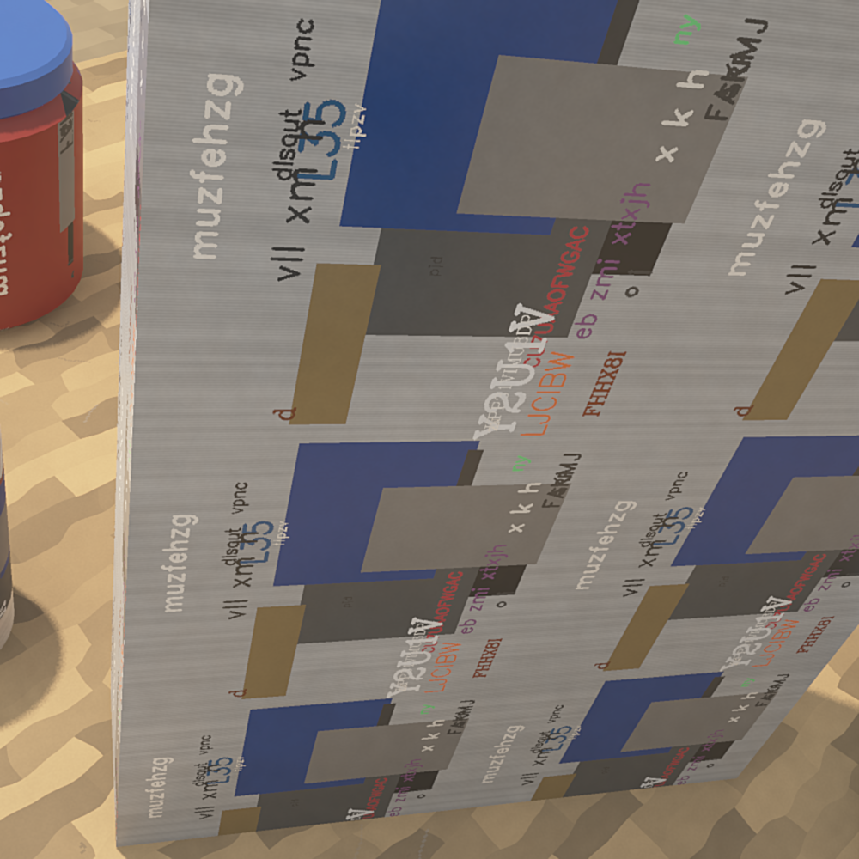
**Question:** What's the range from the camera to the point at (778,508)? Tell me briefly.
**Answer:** 27.4cm from the camera.

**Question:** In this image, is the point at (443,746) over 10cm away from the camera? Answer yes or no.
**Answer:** yes

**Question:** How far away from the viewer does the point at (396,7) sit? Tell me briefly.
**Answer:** The camera is 16.3cm from the point at (396,7).

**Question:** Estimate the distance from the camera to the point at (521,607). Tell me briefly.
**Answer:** The depth is 28.2cm.

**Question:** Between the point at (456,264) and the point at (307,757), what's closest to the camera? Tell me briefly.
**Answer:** The point at (456,264) is nearer.

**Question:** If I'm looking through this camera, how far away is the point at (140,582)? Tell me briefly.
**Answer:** Roughly 24.4cm from the viewpoint.

